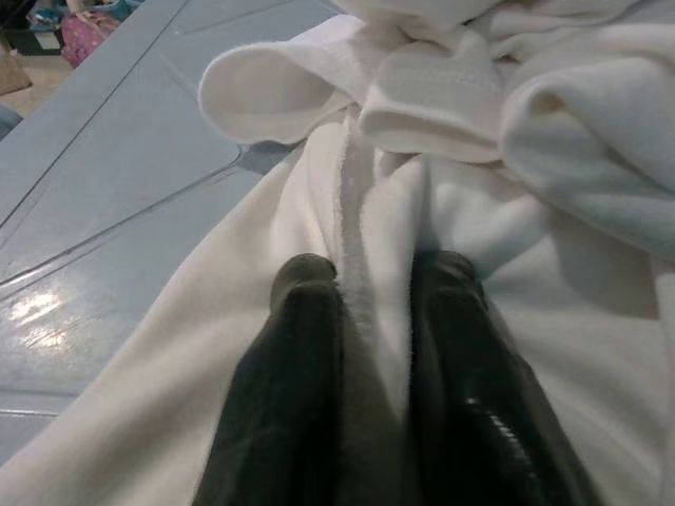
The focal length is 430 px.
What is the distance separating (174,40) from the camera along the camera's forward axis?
22.7 centimetres

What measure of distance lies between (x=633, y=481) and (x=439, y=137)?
74 mm

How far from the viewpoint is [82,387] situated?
99 millimetres

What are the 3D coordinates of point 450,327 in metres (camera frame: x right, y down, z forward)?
(0.017, 0.012, 0.066)

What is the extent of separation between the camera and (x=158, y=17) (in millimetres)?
245

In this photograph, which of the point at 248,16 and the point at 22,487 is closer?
the point at 22,487

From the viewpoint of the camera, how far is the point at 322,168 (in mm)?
110

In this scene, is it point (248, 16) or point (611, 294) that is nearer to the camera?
point (611, 294)

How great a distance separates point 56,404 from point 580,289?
0.381 feet

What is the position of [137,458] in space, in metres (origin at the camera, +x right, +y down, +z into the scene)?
(-0.034, 0.035, 0.071)

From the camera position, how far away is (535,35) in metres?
0.103

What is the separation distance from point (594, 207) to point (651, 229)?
0.011 m

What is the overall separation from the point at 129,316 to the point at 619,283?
0.123 m

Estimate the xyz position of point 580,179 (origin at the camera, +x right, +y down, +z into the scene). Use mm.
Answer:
(45, -14, 82)

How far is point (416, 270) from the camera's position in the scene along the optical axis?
0.083 metres

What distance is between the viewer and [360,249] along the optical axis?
0.284 feet

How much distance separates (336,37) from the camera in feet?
0.384

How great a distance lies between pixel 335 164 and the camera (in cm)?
10.7

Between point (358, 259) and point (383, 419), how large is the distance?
0.030 meters

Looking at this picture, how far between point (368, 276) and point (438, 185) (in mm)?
29

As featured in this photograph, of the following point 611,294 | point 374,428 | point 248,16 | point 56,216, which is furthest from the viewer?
point 248,16

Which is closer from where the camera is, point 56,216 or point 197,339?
point 197,339

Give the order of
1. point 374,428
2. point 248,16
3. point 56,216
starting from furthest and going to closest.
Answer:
point 248,16 → point 56,216 → point 374,428
